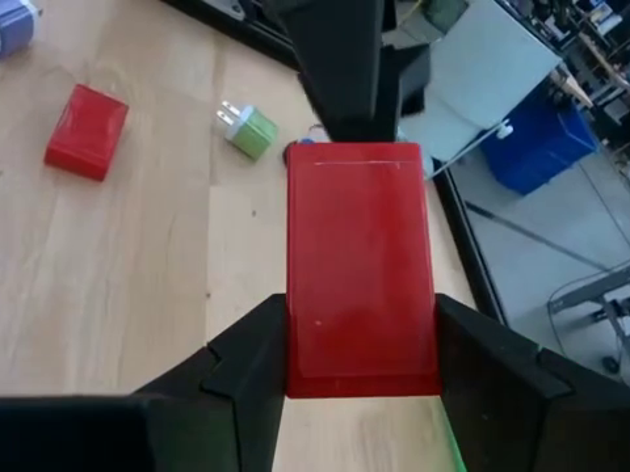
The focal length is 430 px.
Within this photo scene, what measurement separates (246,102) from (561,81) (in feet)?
8.40

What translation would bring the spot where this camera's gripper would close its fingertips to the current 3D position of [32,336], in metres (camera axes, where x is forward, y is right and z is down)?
(0.097, -0.149, 0.030)

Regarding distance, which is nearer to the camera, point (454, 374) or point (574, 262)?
point (454, 374)

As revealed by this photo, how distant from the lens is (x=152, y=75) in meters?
0.35

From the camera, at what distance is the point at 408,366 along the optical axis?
0.308 ft

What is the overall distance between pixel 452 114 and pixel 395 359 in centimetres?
40.2

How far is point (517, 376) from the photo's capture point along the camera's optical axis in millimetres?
64

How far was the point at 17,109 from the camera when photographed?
0.26 metres

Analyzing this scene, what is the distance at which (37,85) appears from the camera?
27.9 cm

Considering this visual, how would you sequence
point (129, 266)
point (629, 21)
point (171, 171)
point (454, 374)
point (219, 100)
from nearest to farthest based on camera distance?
point (454, 374) → point (129, 266) → point (171, 171) → point (219, 100) → point (629, 21)

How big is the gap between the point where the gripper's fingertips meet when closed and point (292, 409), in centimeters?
18.3

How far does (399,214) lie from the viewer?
0.342ft

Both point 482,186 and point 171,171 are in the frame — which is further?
point 482,186

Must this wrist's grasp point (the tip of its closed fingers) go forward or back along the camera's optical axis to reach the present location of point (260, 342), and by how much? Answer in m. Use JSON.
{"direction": "back", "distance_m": 0.033}

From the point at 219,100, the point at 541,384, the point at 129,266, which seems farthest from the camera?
the point at 219,100

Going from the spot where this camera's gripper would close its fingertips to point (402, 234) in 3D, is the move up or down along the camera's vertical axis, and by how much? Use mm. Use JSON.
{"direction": "up", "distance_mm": 19}

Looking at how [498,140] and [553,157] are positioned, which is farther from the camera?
[498,140]

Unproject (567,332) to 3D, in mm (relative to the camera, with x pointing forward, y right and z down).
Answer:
(2340, 1408, 538)

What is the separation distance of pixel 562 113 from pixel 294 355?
302.4 centimetres

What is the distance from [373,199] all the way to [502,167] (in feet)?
9.93

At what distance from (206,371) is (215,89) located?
1.187ft

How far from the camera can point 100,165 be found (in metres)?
0.26

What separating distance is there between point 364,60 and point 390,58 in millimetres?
77

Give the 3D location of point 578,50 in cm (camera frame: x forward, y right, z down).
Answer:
(435.2, 272.6, -192.3)

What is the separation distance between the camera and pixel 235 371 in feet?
0.21

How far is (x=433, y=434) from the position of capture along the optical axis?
1.063 feet

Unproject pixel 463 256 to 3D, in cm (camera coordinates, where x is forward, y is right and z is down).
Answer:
(48.1, 16.9, 2.3)
